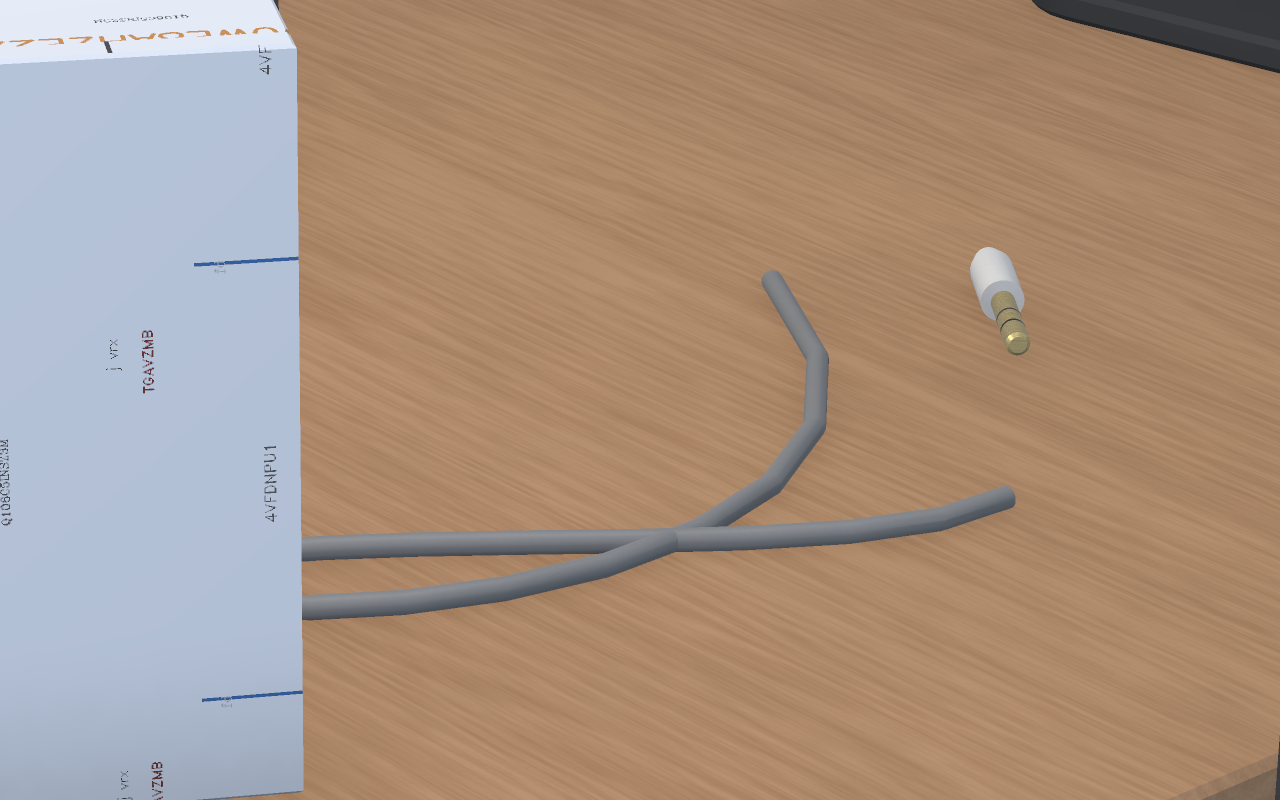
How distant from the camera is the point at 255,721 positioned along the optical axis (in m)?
1.030

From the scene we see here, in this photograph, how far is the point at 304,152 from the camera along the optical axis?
1.395 meters

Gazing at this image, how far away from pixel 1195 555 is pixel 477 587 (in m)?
0.169

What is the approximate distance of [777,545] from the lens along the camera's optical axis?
115.4cm

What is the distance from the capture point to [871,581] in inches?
44.90

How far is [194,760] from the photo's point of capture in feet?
3.380

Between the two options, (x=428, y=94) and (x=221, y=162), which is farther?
(x=428, y=94)

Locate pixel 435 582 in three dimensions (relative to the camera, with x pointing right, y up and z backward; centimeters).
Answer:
(-4.7, -4.2, -113.6)

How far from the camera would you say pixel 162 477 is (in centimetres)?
100.4

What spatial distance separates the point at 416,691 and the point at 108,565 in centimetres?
10.0

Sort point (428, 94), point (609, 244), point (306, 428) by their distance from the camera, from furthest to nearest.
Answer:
point (428, 94) > point (609, 244) > point (306, 428)

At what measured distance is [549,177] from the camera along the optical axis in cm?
138.0

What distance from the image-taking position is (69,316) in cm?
98.6

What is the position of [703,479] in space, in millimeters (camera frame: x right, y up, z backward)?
(15, -19, -1192)

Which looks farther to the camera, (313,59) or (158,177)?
(313,59)

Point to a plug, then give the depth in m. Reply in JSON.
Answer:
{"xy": [1000, 296], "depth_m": 1.281}

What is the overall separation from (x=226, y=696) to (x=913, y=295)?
0.331 metres

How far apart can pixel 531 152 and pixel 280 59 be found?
16.73 inches
